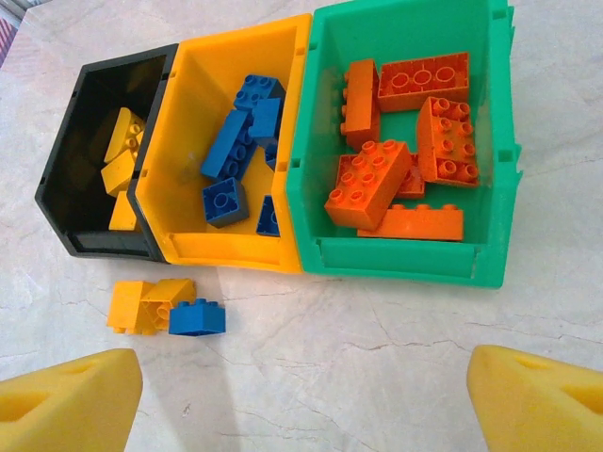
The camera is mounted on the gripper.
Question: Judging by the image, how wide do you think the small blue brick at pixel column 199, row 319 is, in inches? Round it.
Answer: around 1 inch

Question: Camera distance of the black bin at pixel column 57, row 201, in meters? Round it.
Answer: around 0.33 meters

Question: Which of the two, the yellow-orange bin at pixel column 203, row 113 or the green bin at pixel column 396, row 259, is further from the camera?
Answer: the yellow-orange bin

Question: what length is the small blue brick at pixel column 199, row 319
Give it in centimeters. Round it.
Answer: around 4 centimeters

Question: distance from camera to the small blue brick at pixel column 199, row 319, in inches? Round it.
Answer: around 11 inches

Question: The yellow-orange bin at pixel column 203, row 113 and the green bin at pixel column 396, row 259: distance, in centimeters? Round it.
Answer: around 21 centimeters

